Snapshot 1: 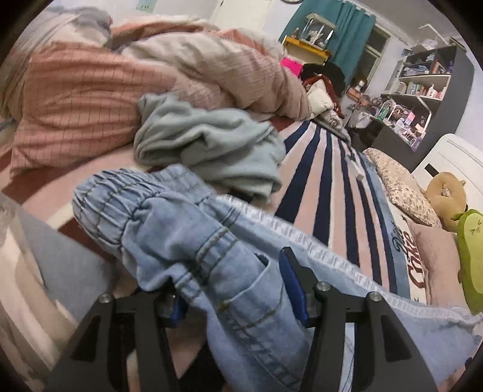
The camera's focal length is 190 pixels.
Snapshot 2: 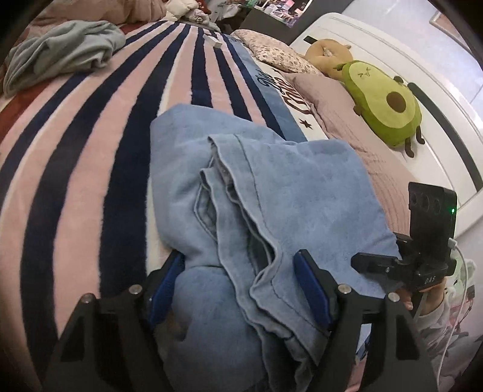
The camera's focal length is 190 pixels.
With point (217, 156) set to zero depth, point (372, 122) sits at three hundred forty-one millimetres.
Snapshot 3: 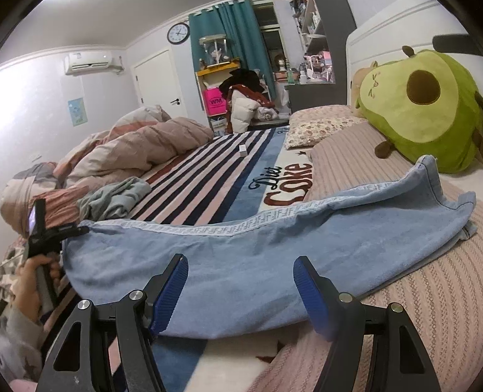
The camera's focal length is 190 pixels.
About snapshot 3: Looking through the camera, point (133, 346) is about forty-three millimetres away.
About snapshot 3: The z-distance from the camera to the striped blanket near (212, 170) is six hundred eighty-three millimetres.
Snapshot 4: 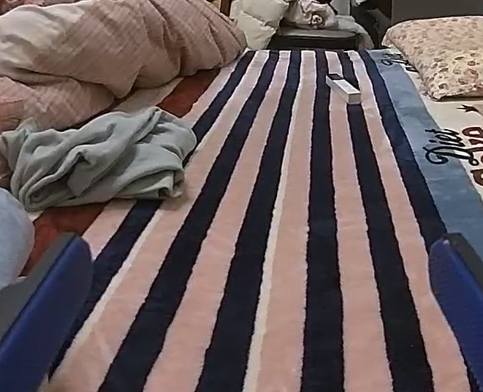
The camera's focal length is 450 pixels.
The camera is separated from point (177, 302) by three hundred ninety-five millimetres.
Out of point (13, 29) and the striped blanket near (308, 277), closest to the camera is the striped blanket near (308, 277).
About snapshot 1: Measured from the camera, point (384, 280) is two hundred forty-one millimetres away.
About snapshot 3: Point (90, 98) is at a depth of one thousand nine hundred seventy-five millimetres.
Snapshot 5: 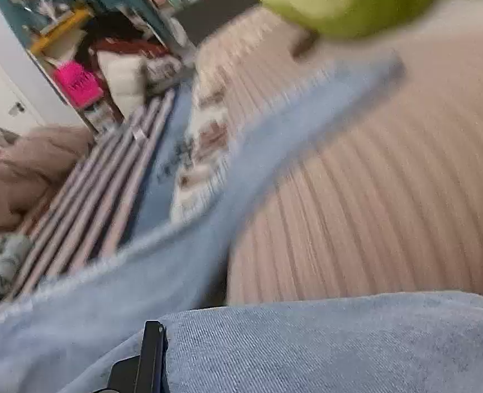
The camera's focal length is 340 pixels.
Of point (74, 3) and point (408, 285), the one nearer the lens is point (408, 285).
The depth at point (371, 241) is one hundred fifty-four millimetres.
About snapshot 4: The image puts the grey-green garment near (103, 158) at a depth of five hundred seventeen millimetres.
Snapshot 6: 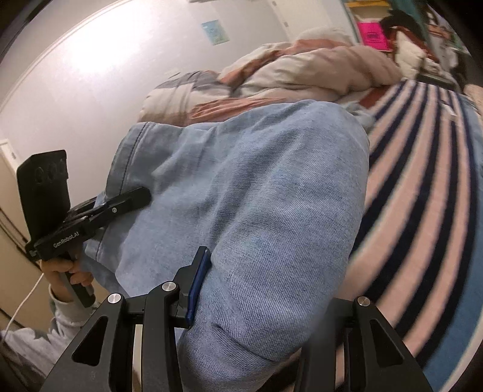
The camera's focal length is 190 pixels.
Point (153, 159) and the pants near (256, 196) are one hundred twenty-nine millimetres apart.
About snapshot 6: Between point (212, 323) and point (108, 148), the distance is two thousand three hundred twenty-six millimetres.
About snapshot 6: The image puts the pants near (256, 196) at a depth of ninety-two millimetres.
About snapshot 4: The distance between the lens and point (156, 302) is three hundred ninety-three millimetres.
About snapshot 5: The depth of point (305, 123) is two hundred seventy-four millimetres.
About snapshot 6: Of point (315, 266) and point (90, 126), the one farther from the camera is point (90, 126).
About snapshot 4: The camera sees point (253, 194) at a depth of five hundred seventy-nine millimetres.
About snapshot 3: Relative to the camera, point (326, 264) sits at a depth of one hundred sixty-one millimetres.
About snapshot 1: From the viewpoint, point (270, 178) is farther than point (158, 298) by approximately one hundred eighty-one millimetres.
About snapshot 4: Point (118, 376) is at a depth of three hundred fourteen millimetres.
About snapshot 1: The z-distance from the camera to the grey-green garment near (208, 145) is two hundred ten millimetres.
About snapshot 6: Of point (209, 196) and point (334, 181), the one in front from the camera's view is point (334, 181).
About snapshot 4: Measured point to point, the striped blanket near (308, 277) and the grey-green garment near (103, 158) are two hundred seventy-four millimetres apart.
